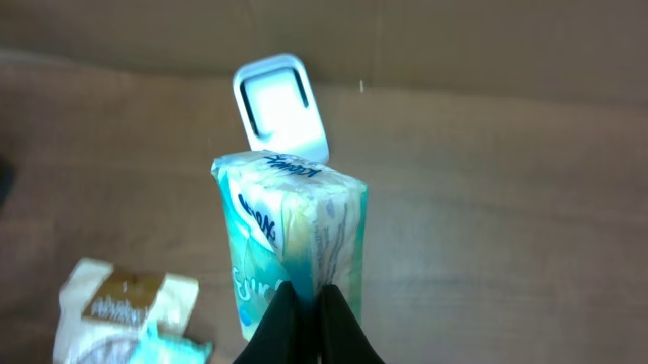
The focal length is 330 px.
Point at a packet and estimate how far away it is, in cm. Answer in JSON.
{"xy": [115, 301], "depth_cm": 37.7}
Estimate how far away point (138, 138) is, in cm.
48.5
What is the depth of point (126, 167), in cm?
46.9
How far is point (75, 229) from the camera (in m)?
0.44
